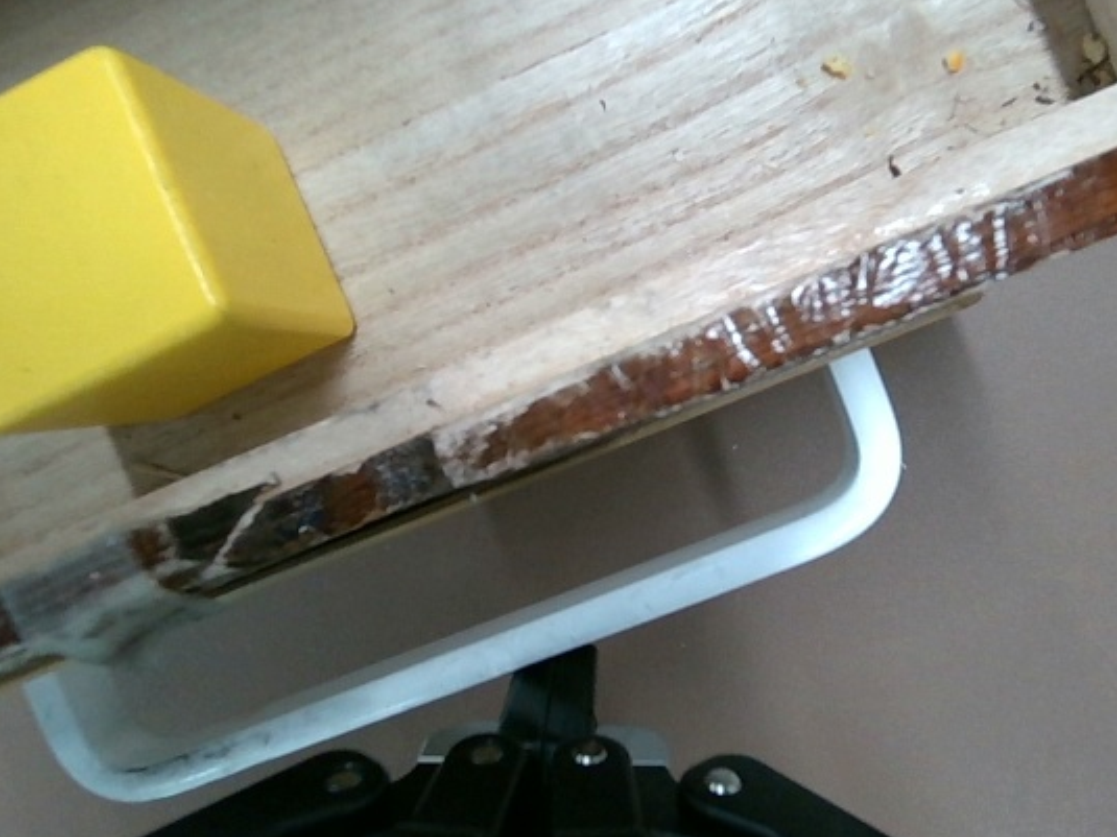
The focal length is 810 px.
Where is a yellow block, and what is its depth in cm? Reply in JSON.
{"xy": [128, 259], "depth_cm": 13.7}
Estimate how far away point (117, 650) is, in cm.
13.6
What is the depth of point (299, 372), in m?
0.181
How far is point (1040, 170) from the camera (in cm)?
11.1
